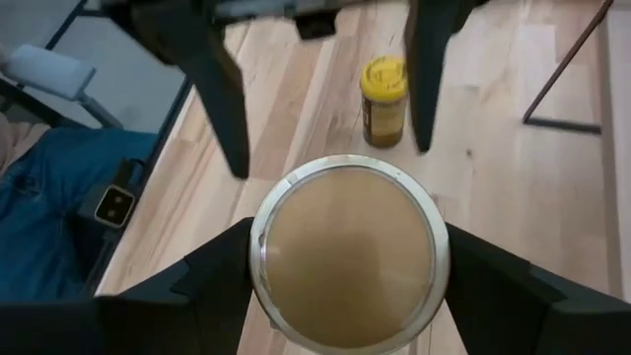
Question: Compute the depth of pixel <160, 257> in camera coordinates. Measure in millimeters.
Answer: 387 millimeters.

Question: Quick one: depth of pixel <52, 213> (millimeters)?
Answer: 745 millimeters.

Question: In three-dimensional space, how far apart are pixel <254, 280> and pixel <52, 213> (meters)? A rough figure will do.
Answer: 0.89 meters.

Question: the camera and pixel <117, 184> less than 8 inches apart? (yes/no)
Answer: No.

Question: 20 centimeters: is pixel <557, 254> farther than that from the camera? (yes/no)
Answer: Yes.

